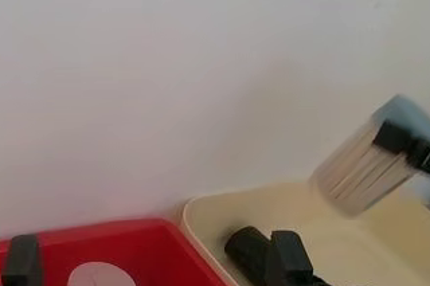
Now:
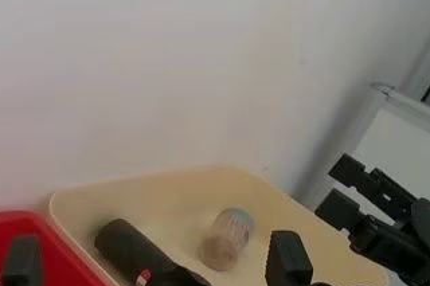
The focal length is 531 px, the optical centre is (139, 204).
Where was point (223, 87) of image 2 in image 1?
[364, 96]
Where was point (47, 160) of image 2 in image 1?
[184, 170]
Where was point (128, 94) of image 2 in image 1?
[265, 106]
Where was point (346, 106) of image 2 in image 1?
out of view
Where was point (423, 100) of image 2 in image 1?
out of view
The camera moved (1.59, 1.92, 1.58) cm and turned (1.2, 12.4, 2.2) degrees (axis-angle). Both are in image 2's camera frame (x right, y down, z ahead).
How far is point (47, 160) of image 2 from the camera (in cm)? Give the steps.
Same point in image 1: (184, 170)
Lens distortion: small
With the camera's turn undone = (184, 170) rotated by (-1.2, -12.4, -2.2) degrees = (67, 182)
Disparity in y = 182 − 160 = 22 px
Pixels from centre = 182 − 204 = -22 px
Depth = (focal length × move down − pixels from centre × move ahead) / disparity = (531 × 1.92 − (-22) × 1.58) / 22 = (1019.52 − (-34.76)) / 22 = 1054.28 / 22 = 47.9 cm
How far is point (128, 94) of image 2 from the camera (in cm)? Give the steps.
Same point in image 1: (265, 106)
Lens distortion: small
With the camera's turn undone = (265, 106) rotated by (-1.2, -12.4, -2.2) degrees = (144, 117)
Disparity in y = 117 − 94 = 23 px
Pixels from centre = 117 − 204 = -87 px
Depth = (focal length × move down − pixels from centre × move ahead) / disparity = (531 × 1.92 − (-87) × 1.58) / 23 = (1019.52 − (-137.46)) / 23 = 1156.98 / 23 = 50.3 cm
